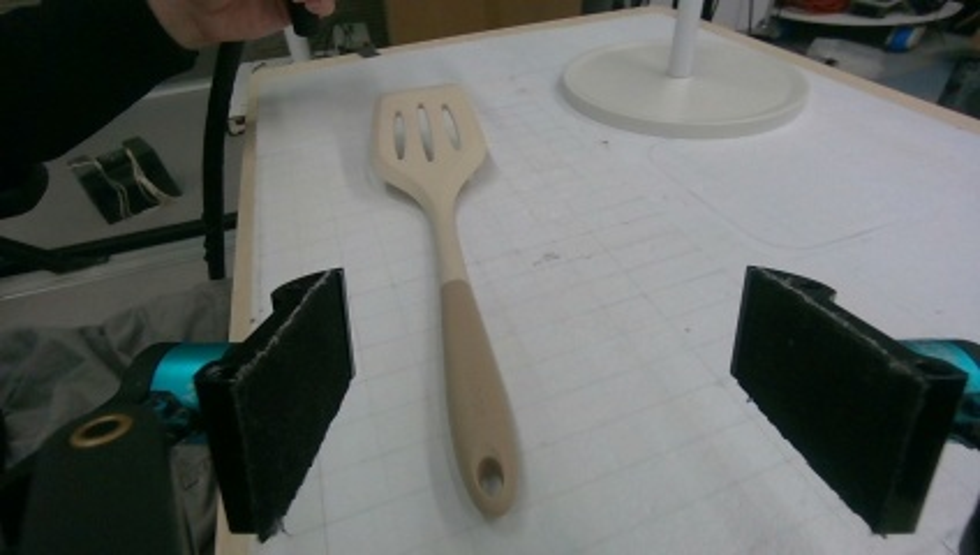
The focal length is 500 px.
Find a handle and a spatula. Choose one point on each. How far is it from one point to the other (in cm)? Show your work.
Handle: pixel (481, 422), depth ≈ 18.6 cm
Spatula: pixel (431, 144), depth ≈ 37.8 cm
Gap across the image ≈ 15.9 cm
Depth gap = 37.8 - 18.6 = 19.2 cm
Straight-line distance = √(gap across the image² + depth gap²) = √(15.9² + 19.2²) = 24.9 cm
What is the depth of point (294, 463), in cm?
7.4
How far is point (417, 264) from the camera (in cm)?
28.5
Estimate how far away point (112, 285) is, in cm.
123.3
